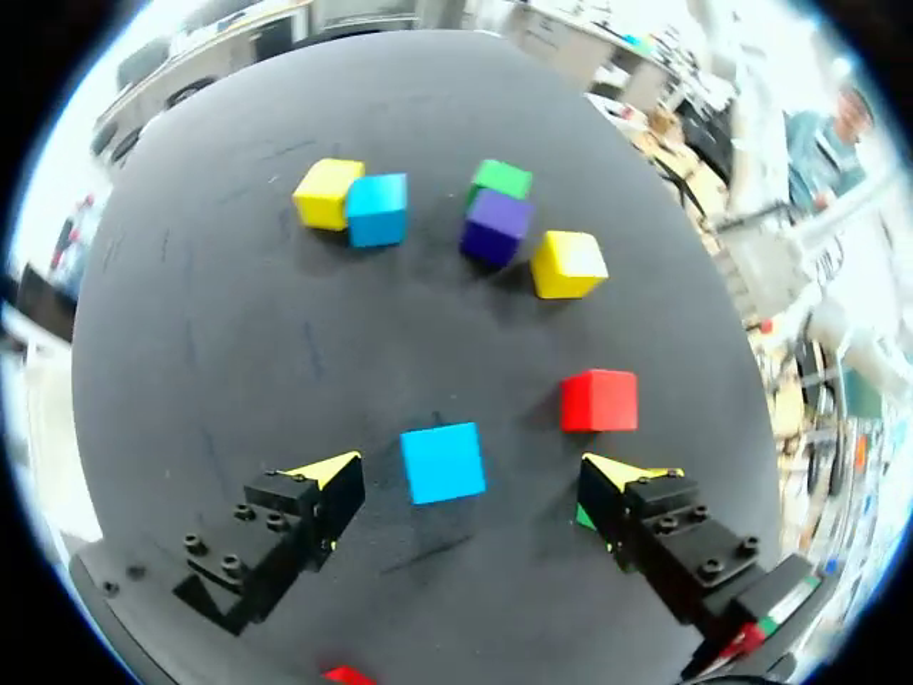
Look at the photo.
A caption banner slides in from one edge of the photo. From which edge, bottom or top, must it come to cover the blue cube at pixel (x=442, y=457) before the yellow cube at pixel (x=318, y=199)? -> Bottom
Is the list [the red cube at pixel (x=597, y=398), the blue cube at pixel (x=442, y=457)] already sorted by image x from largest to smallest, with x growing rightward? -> Yes
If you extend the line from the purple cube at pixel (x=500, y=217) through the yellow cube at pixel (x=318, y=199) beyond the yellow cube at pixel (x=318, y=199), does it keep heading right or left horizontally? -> Left
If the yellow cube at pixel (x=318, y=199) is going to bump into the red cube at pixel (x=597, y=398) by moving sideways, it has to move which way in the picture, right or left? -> Right
